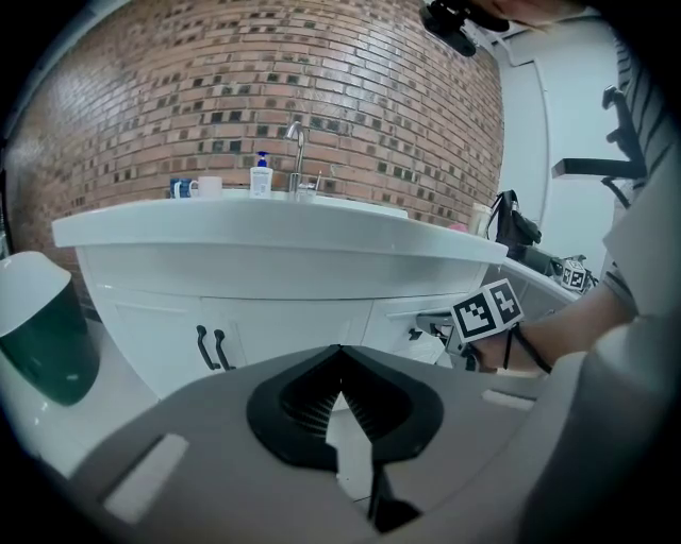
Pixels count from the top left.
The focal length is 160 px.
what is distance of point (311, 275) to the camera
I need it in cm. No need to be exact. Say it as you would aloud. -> twenty-two centimetres
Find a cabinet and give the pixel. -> (276, 319)
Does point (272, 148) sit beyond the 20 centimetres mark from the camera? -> yes
